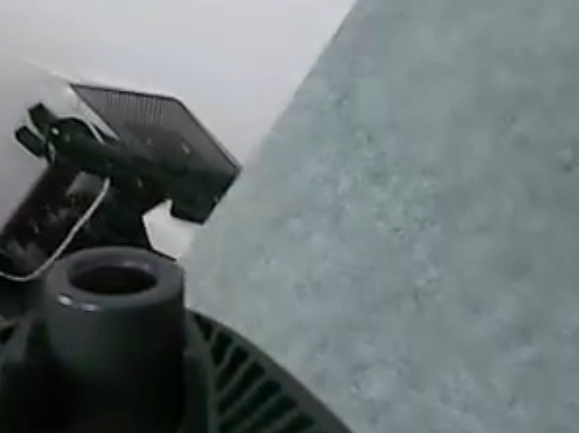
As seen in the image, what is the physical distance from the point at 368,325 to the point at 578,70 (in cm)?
16.2

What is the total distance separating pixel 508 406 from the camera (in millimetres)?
400

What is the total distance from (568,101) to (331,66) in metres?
0.147

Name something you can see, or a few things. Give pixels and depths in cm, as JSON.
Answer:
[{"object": "black sleeve", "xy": [115, 402], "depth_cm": 12.2}]

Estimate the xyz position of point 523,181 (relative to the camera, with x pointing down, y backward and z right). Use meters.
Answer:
(-0.017, -0.447, 0.111)

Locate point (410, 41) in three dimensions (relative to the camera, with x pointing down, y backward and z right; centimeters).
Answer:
(-10.1, -52.4, 6.9)

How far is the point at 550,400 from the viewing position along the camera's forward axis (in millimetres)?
393

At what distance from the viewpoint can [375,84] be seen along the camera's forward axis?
0.522 m

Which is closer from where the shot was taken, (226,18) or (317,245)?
(317,245)

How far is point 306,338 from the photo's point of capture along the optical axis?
1.532ft

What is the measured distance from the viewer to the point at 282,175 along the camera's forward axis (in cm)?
52.7

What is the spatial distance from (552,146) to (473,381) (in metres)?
0.121

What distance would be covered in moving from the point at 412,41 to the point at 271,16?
0.239m

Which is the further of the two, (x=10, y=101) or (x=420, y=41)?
(x=10, y=101)

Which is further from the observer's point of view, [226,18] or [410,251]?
[226,18]

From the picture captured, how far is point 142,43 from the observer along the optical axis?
91.0 centimetres

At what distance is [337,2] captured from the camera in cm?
67.2

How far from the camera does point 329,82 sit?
1.779 ft
